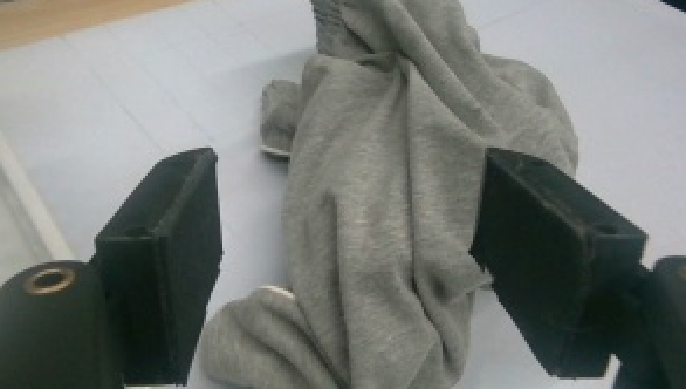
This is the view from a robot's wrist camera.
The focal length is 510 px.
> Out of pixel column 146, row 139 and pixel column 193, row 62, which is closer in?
pixel column 146, row 139
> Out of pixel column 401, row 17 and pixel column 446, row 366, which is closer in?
pixel column 446, row 366
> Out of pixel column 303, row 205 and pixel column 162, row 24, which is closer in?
pixel column 303, row 205
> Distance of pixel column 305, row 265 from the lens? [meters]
0.204
